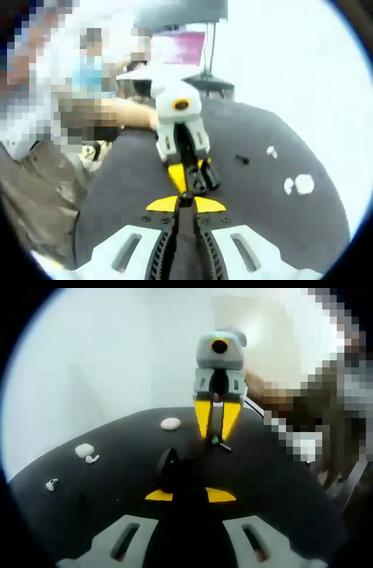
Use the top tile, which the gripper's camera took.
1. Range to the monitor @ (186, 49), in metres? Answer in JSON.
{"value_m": 0.509}
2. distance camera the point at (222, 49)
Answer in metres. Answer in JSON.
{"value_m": 1.311}
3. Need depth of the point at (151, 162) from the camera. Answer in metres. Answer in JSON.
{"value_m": 0.222}
